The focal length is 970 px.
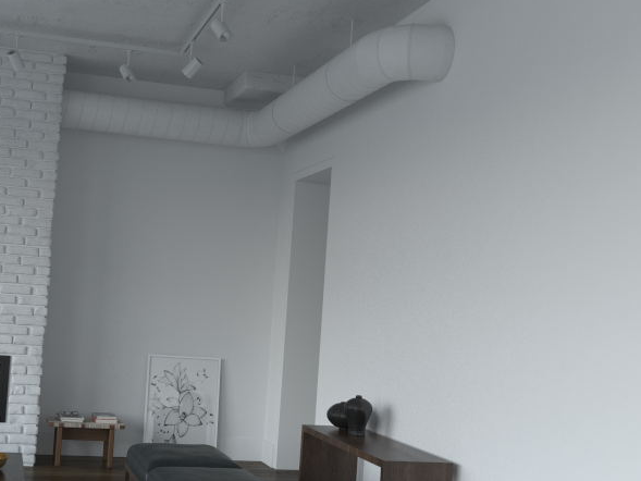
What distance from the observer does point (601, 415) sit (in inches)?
153

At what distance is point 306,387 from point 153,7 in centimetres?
352

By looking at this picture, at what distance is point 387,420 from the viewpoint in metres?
5.89

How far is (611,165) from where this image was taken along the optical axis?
4.00m

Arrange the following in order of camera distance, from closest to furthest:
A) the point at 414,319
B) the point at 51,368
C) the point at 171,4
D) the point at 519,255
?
the point at 519,255 → the point at 414,319 → the point at 171,4 → the point at 51,368

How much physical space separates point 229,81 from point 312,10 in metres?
2.11

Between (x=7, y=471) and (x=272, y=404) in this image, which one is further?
(x=272, y=404)

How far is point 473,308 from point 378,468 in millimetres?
1509

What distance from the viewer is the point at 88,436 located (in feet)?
24.9

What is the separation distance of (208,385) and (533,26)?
4.66 metres

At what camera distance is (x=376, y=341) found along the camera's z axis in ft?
20.3

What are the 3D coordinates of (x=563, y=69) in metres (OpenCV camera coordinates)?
(1.06, -0.75, 4.40)

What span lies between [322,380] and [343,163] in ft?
5.22

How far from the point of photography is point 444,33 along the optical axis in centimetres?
549

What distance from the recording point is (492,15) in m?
5.08

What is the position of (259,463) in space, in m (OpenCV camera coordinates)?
(-0.53, 1.93, 8.31)

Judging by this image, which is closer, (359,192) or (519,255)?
(519,255)

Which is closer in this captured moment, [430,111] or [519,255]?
[519,255]

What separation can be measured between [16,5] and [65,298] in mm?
2629

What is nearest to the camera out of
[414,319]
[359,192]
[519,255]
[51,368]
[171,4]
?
[519,255]

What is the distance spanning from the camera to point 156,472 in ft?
16.3

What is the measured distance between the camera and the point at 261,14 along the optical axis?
627 cm

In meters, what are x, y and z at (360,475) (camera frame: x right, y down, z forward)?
(0.26, 1.51, 6.23)
